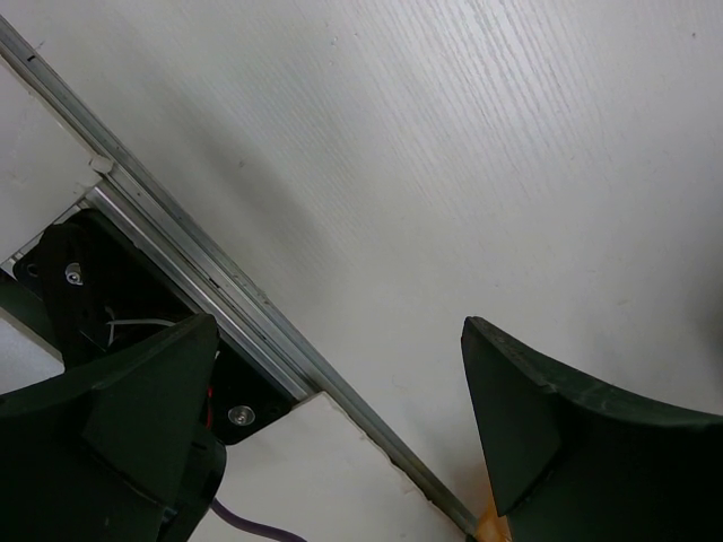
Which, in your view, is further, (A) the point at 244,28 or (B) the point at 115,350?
(B) the point at 115,350

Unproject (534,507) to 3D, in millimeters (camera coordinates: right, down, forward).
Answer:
(38, 49, 92)

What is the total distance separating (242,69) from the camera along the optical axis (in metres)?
0.23

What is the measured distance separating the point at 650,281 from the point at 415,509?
27.9 centimetres

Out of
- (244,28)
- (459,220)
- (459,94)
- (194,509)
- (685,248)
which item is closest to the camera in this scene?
(194,509)

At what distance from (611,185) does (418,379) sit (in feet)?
0.62

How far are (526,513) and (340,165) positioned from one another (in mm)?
208

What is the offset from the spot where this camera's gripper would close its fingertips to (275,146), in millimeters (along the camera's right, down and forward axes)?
(-39, -91, 105)

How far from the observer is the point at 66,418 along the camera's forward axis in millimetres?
71

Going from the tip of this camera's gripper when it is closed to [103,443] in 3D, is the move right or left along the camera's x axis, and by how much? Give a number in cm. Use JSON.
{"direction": "left", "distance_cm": 4.1}

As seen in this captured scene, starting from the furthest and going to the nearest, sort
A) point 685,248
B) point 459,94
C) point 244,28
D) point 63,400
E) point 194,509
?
point 685,248
point 459,94
point 244,28
point 194,509
point 63,400

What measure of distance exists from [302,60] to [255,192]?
0.08 metres

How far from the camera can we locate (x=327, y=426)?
1.154 feet

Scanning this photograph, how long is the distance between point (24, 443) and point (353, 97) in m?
0.23

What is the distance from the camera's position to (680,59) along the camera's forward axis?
0.811 ft

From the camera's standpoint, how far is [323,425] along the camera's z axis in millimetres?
351

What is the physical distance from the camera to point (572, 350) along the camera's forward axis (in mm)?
339

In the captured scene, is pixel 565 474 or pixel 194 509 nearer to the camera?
pixel 565 474

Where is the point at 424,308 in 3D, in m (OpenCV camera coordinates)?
(0.050, 0.024, 0.313)

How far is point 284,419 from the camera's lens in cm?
34.6

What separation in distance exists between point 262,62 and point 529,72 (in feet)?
0.48

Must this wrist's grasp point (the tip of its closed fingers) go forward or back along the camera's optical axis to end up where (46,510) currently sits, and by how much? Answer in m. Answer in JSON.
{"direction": "back", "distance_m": 0.080}

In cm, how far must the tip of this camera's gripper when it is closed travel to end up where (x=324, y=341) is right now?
17.4

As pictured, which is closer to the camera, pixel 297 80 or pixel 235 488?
pixel 297 80

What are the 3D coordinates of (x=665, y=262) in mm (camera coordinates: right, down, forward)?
(220, -9, 308)

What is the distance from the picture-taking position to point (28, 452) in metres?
0.06

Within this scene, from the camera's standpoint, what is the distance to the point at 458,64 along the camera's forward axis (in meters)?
0.24
